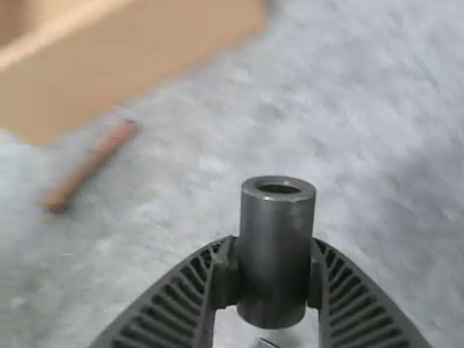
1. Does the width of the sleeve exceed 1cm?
Yes.
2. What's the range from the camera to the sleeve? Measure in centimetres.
12cm.
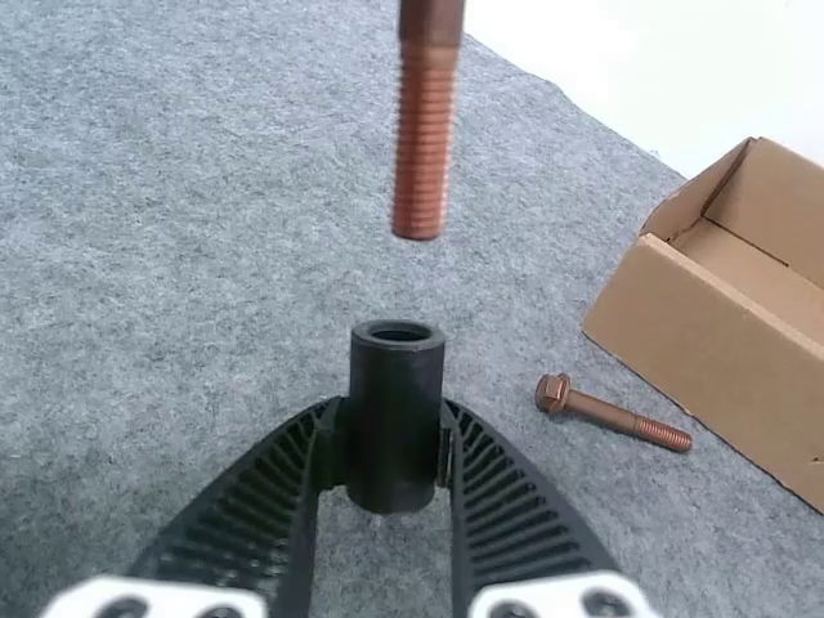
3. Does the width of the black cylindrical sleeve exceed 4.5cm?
No.
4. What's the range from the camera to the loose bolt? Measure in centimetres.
26cm.
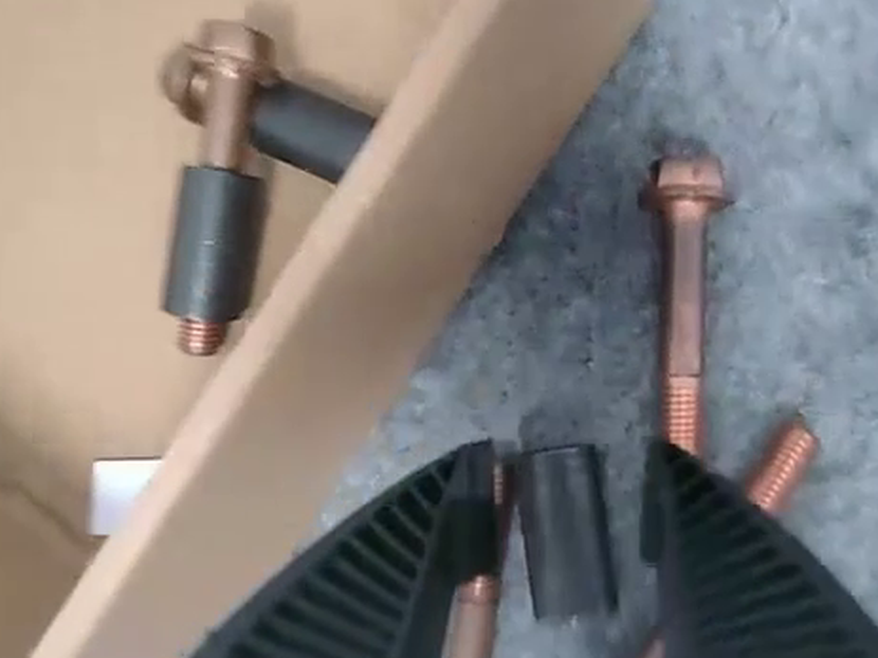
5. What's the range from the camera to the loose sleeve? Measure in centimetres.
17cm.
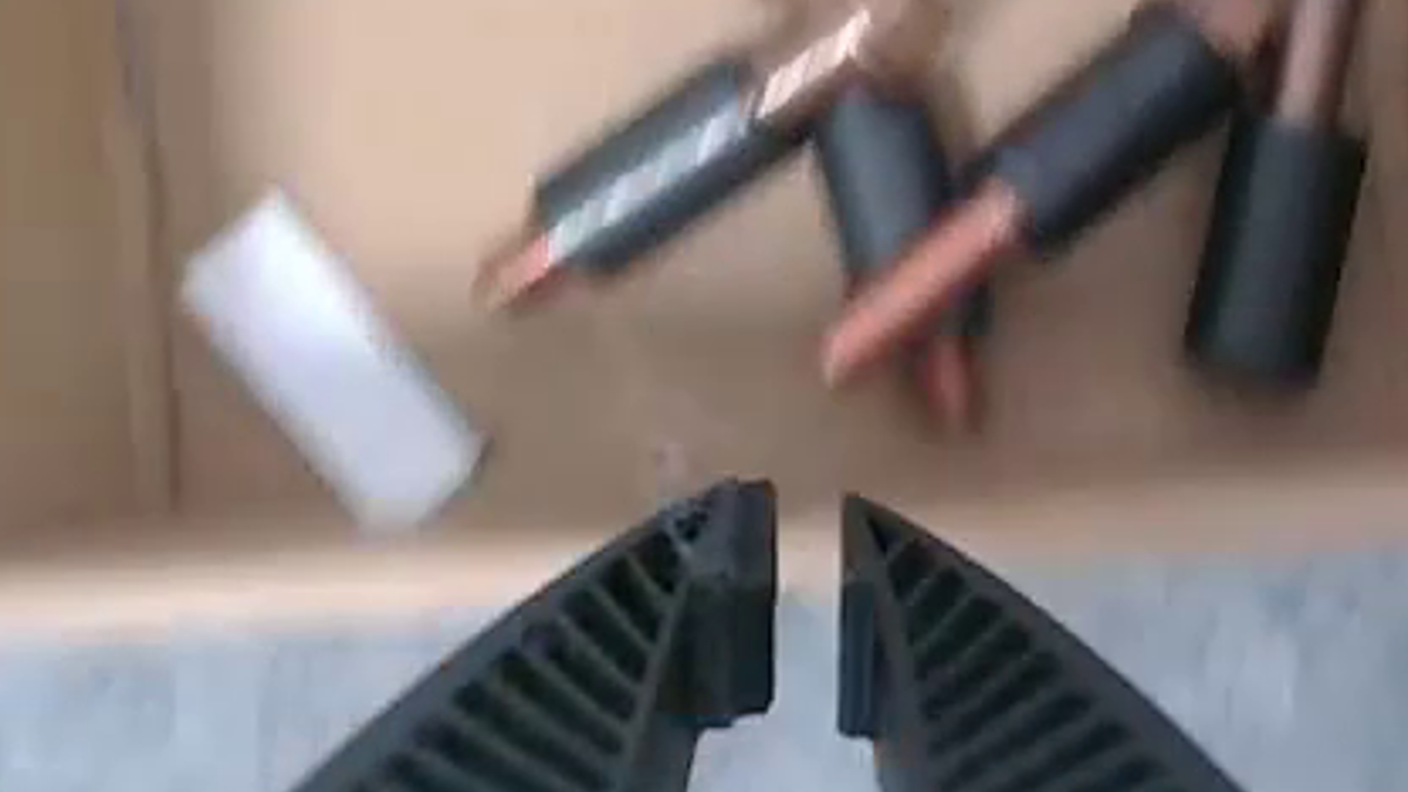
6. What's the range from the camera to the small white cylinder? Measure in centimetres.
22cm.
